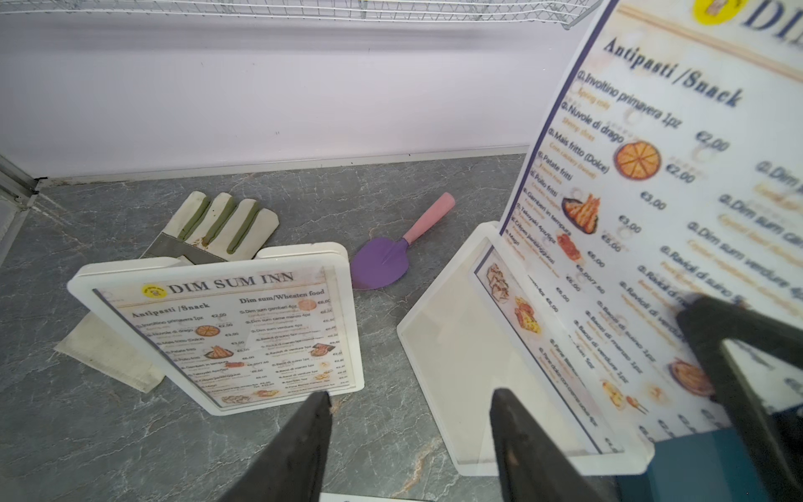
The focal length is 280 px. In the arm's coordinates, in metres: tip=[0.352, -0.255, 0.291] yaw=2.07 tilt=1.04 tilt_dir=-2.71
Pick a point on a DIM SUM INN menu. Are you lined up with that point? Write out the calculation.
DIM SUM INN menu: at (249, 333)
Spot straight below the gripper: (376, 429)
Gap right in the image ≈ -0.112 m
Gap up in the image ≈ 0.060 m
Image right, in the arm's axes = (cos(yaw), sin(yaw)) = (cos(2.07), sin(2.07)) = (-0.479, 0.878)
Image up, in the arm's axes = (-sin(yaw), cos(yaw)) = (-0.878, -0.479)
Move = gap right × image right + gap up × image up = -0.112 × (-0.479, 0.878) + 0.060 × (-0.878, -0.479) = (0.001, -0.127) m
Goal = tip + move = (0.352, -0.255) + (0.001, -0.127) = (0.353, -0.382) m
Length of the move = √(0.001² + (-0.127)²) = 0.127 m
Lined up (within 0.02 m)? 0.127 ≥ 0.02, so no
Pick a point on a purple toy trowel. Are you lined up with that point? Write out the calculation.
Purple toy trowel: at (380, 264)
Spot straight below the gripper: (376, 429)
Gap right in the image ≈ -0.004 m
Gap up in the image ≈ 0.200 m
Image right, in the arm's axes = (cos(yaw), sin(yaw)) = (cos(2.07), sin(2.07)) = (-0.479, 0.878)
Image up, in the arm's axes = (-sin(yaw), cos(yaw)) = (-0.878, -0.479)
Move = gap right × image right + gap up × image up = -0.004 × (-0.479, 0.878) + 0.200 × (-0.878, -0.479) = (-0.174, -0.099) m
Goal = tip + move = (0.352, -0.255) + (-0.174, -0.099) = (0.178, -0.354) m
Length of the move = √((-0.174)² + (-0.099)²) = 0.200 m
Lined up (within 0.02 m)? 0.200 ≥ 0.02, so no
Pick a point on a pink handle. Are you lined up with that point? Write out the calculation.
Pink handle: at (441, 206)
Spot straight below the gripper: (376, 429)
Gap right in the image ≈ 0.089 m
Gap up in the image ≈ 0.289 m
Image right, in the arm's axes = (cos(yaw), sin(yaw)) = (cos(2.07), sin(2.07)) = (-0.479, 0.878)
Image up, in the arm's axes = (-sin(yaw), cos(yaw)) = (-0.878, -0.479)
Move = gap right × image right + gap up × image up = 0.089 × (-0.479, 0.878) + 0.289 × (-0.878, -0.479) = (-0.296, -0.060) m
Goal = tip + move = (0.352, -0.255) + (-0.296, -0.060) = (0.056, -0.315) m
Length of the move = √((-0.296)² + (-0.060)²) = 0.302 m
Lined up (within 0.02 m)? 0.302 ≥ 0.02, so no
